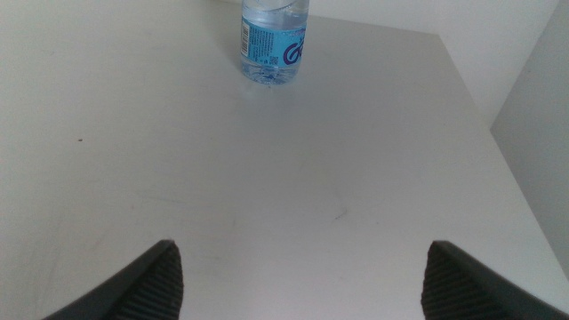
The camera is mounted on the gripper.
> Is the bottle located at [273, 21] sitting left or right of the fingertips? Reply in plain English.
To reach the bottle located at [273, 21], the hand has to go left.
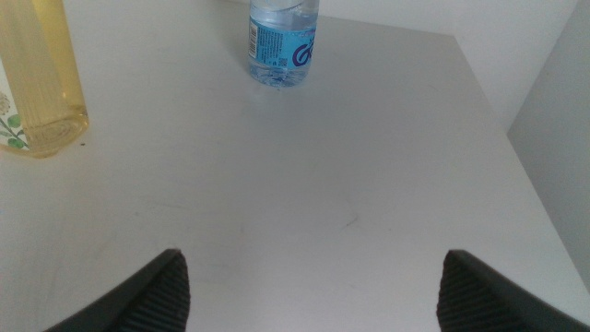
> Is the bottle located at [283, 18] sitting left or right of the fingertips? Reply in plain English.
To reach the bottle located at [283, 18], the hand has to go left.
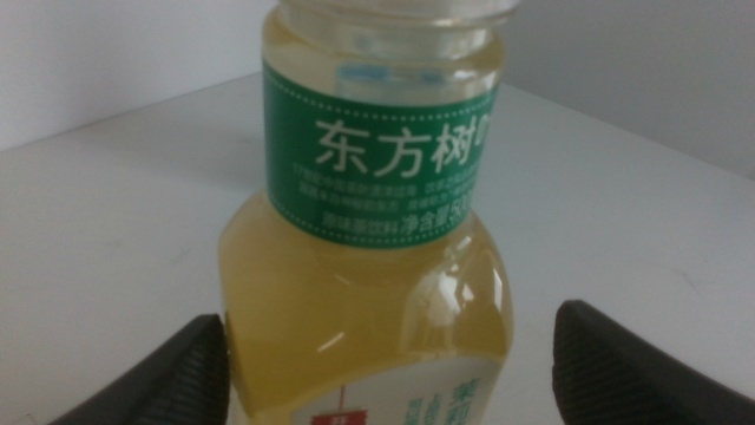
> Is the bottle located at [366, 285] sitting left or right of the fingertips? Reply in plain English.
To reach the bottle located at [366, 285], the hand has to go left.
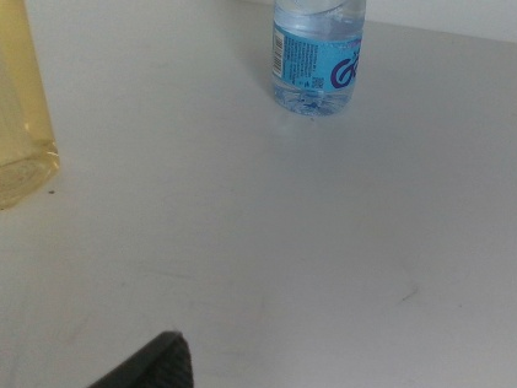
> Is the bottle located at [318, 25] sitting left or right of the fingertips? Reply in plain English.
To reach the bottle located at [318, 25], the hand has to go left.
